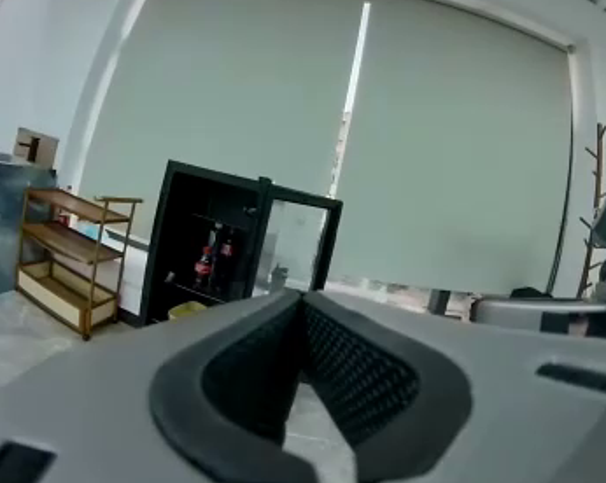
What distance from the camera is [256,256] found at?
79.6 centimetres

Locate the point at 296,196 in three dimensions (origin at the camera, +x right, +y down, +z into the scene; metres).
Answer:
(-0.020, -0.146, 0.866)

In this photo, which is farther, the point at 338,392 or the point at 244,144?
the point at 244,144

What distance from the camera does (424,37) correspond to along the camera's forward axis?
1338mm

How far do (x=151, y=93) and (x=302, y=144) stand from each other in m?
1.15

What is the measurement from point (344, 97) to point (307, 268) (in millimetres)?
1087

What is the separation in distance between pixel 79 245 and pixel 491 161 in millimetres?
2621

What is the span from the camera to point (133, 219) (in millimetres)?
1652

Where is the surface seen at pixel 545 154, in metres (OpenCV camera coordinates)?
(1.781, -0.509, 1.463)

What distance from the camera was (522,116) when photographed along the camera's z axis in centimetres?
141.5

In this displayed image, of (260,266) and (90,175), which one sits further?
(90,175)

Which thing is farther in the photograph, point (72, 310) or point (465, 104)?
point (465, 104)

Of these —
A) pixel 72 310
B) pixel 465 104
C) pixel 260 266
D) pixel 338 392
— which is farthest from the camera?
pixel 465 104

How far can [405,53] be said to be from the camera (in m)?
1.37

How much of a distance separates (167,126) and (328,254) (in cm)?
136.8

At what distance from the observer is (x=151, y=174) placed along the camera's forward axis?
1.60 metres

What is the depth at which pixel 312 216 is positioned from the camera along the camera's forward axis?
1.04 m

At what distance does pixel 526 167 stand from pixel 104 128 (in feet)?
10.08

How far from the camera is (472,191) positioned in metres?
1.53

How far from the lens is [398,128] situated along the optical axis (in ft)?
4.83

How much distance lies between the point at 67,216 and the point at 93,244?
439mm

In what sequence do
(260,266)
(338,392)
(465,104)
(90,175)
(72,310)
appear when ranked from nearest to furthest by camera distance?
(338,392) → (260,266) → (72,310) → (465,104) → (90,175)

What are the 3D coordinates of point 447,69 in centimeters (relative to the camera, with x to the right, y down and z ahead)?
(99.3, -109.5, 137.7)
